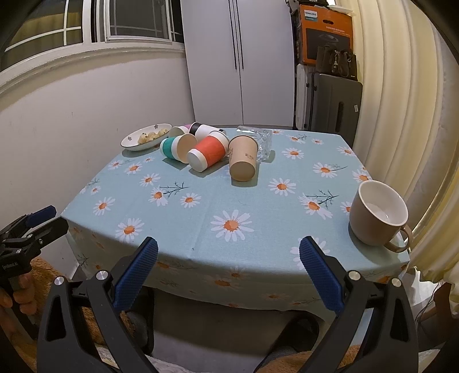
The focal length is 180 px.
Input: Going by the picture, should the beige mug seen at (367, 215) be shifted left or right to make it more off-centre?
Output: right
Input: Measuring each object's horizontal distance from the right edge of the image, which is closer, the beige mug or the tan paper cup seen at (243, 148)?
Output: the beige mug
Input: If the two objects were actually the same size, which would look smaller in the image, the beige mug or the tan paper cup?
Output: the tan paper cup
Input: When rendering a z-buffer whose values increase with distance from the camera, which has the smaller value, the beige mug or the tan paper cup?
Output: the beige mug
